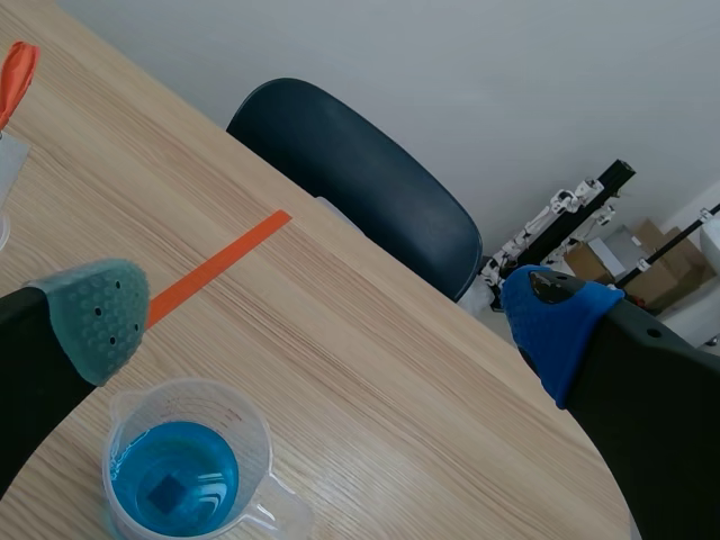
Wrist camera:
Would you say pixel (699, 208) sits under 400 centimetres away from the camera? yes
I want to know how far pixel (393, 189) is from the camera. Close to 65.4 centimetres.
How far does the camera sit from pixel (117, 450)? I'd estimate 27.0 centimetres.
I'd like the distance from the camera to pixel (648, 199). That's 199.3 centimetres.
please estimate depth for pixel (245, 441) Its depth is about 29.4 centimetres.
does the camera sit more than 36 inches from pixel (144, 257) no
